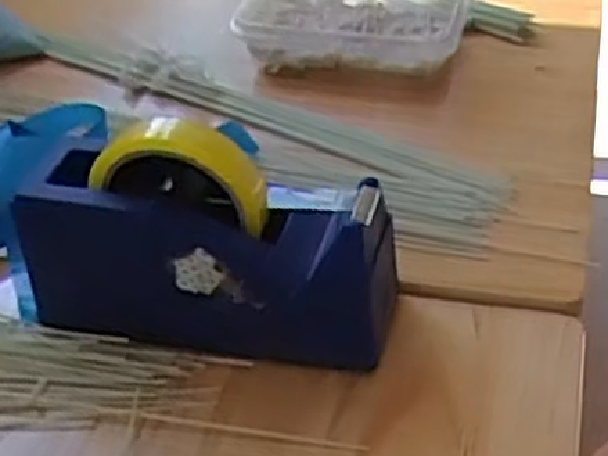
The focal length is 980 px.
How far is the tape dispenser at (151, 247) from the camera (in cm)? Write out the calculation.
Edge pixels: (14, 227), (398, 281)
Physical size: about 21.8 cm
Size in pixels = sqrt((398 - 14)^2 + (281 - 227)^2) = 388 px
Distance from the camera = focal length * physical size / size in pixels = 980 * 21.8 / 388 = 55.1 cm
